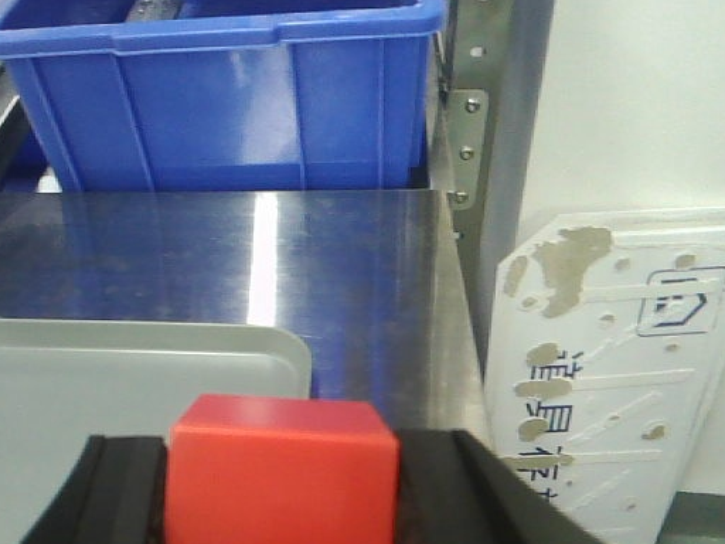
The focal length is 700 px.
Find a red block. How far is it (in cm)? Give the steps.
Location: (278, 519)
Edges: (164, 523), (392, 528)
Apparent size = √((392 − 164)² + (528 − 523)²) = 228 px
True size ≈ 3.2 cm
Distance = focal length × true size ÷ apparent size = 700 × 3.2 ÷ 228 = 9.8 cm
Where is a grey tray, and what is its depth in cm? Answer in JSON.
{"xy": [38, 415], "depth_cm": 38.9}
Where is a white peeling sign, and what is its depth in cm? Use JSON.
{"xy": [611, 373], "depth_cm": 92.9}
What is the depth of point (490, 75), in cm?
67.5
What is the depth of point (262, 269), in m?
0.489
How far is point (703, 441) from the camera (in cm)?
107.5
